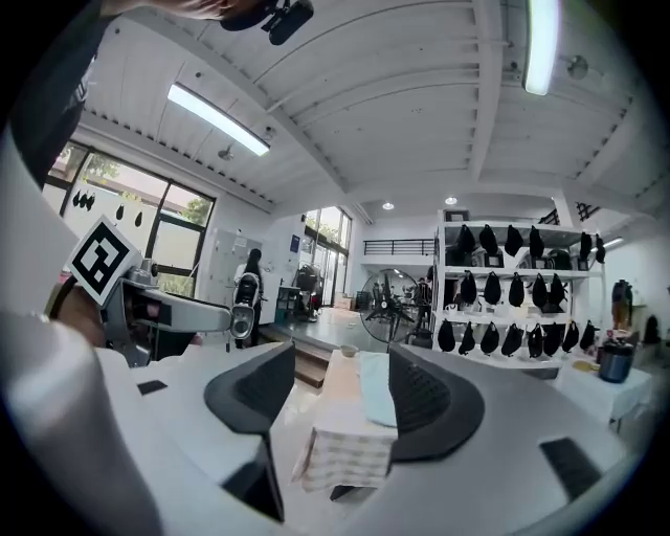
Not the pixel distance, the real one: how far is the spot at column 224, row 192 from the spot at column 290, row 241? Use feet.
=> 6.6 feet.
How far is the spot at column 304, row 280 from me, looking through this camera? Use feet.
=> 14.1 feet.
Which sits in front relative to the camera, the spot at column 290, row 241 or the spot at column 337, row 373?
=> The spot at column 337, row 373.
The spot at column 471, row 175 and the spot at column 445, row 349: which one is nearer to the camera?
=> The spot at column 445, row 349.
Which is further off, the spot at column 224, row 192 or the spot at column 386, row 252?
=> The spot at column 386, row 252.
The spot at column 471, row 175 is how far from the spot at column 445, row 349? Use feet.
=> 7.3 feet.
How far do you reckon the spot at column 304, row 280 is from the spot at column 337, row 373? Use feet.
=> 12.2 feet.
